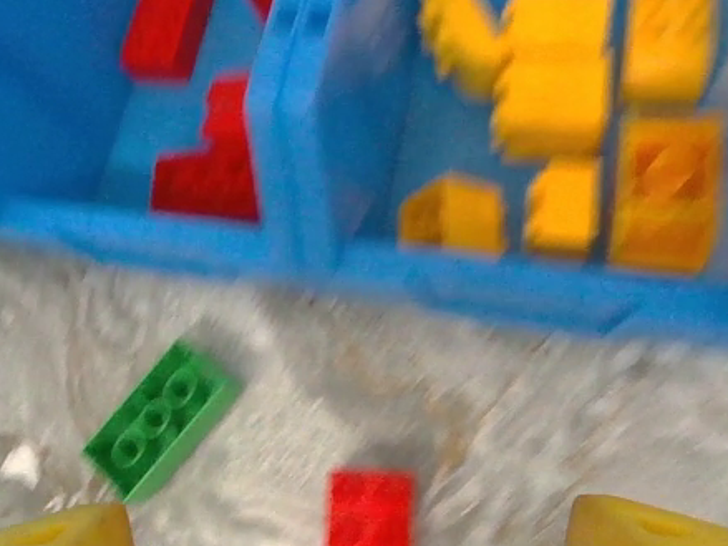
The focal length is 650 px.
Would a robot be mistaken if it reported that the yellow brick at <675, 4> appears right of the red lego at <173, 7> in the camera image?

no

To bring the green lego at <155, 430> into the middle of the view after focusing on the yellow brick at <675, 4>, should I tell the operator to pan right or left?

left

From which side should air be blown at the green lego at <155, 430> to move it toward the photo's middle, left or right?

left

